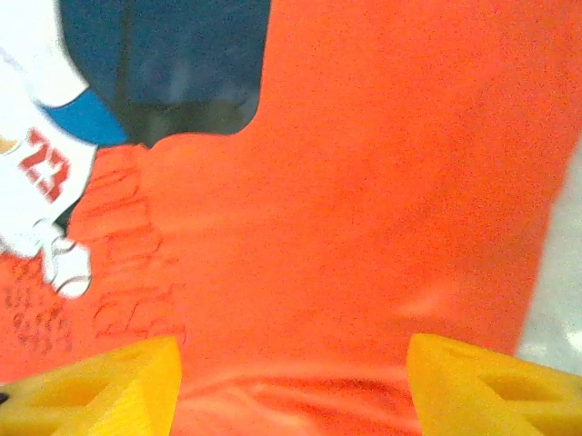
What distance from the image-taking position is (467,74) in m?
0.113

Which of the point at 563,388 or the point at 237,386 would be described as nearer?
the point at 563,388

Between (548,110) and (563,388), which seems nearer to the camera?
(563,388)

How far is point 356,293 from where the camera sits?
0.144 m

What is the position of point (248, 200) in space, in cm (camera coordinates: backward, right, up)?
(-15.4, -1.6, 0.8)

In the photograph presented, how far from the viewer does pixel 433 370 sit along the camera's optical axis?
3.05 inches

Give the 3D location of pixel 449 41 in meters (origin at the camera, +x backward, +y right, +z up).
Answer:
(-0.113, 0.052, 0.057)

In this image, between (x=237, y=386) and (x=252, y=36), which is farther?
(x=237, y=386)

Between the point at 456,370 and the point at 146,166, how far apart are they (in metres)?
0.153

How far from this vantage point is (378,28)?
12.0 cm

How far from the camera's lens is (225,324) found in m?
0.176

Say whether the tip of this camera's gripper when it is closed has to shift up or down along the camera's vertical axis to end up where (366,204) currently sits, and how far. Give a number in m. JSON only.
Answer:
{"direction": "up", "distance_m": 0.040}

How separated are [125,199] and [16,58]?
9.7 centimetres

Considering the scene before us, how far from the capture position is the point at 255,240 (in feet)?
0.517

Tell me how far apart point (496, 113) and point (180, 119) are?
12.3 cm

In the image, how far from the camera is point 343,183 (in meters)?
0.136

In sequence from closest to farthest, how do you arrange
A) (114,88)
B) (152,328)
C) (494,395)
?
1. (494,395)
2. (114,88)
3. (152,328)

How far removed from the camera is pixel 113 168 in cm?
18.0

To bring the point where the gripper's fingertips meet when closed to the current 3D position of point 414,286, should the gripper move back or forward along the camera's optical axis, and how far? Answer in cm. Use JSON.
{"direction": "forward", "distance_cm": 4.2}

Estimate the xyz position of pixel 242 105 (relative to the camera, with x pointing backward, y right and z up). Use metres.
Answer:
(-0.145, -0.018, 0.046)

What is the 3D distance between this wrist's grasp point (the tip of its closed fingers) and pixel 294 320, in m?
0.067

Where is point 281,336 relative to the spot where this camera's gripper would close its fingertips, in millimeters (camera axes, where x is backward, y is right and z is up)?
(-71, -4, -19)

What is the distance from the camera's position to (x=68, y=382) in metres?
0.070

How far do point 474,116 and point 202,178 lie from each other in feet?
0.360

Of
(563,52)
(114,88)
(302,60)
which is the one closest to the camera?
(563,52)

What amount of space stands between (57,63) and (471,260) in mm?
210

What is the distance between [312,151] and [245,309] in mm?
81
